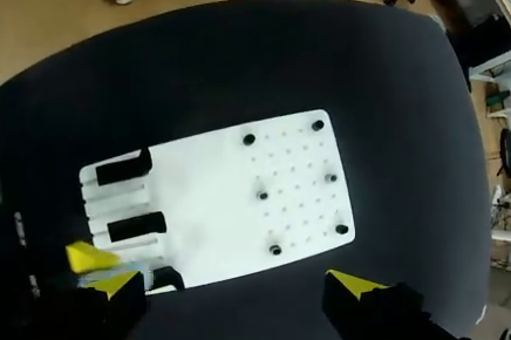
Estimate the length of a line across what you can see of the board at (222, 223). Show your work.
Real size ≈ 15.8 cm
Opposite edges: (200, 134), (236, 276)
Size in the image = sqrt((236 - 200)^2 + (276 - 134)^2) = 146 px
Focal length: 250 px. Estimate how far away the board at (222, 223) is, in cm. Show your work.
Distance from the camera = focal length * real size / size in the image = 250 * 15.8 / 146 = 27.1 cm
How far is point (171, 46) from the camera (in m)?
0.26
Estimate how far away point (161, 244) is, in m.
0.25
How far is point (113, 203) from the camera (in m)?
0.25
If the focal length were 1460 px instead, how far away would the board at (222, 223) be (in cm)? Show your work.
Distance from the camera = focal length * real size / size in the image = 1460 * 15.8 / 146 = 158.0 cm
